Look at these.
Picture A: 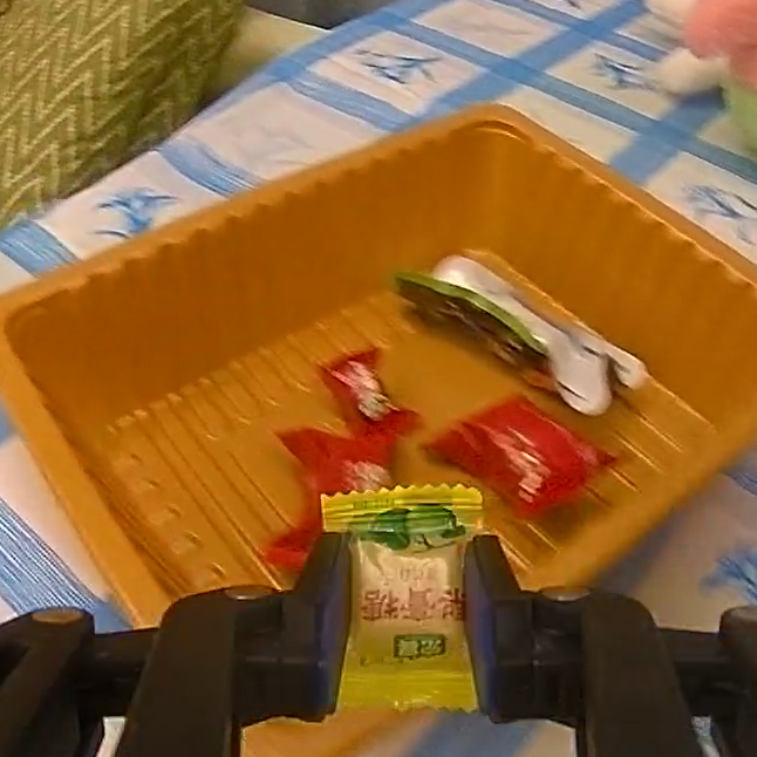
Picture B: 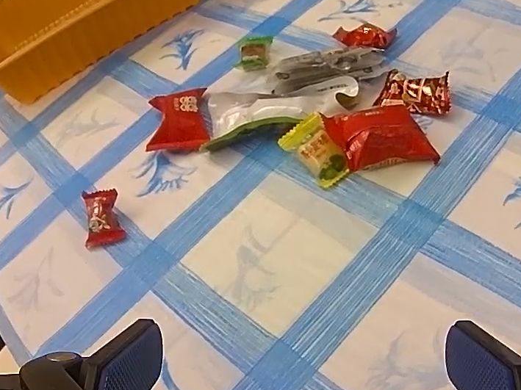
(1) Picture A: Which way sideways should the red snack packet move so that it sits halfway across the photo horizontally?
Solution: left
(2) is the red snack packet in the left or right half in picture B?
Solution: left
